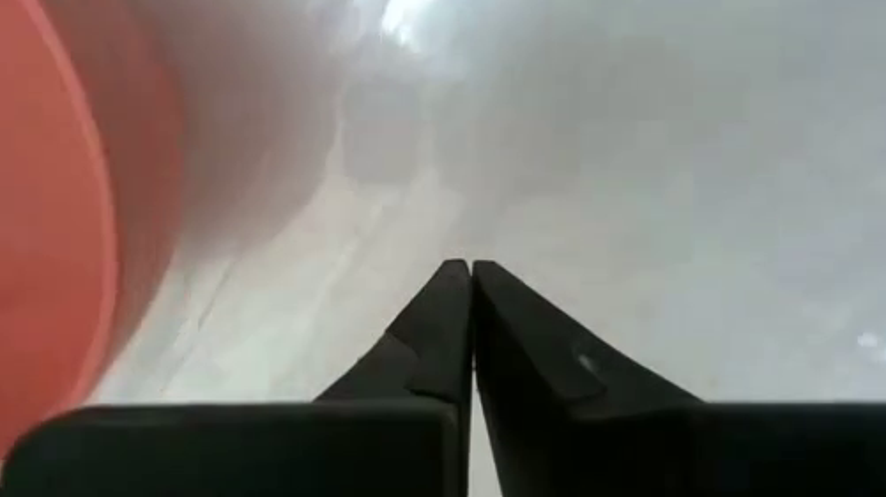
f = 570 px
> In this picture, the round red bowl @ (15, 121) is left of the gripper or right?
Left
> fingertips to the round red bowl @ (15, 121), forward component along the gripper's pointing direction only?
6.3 centimetres
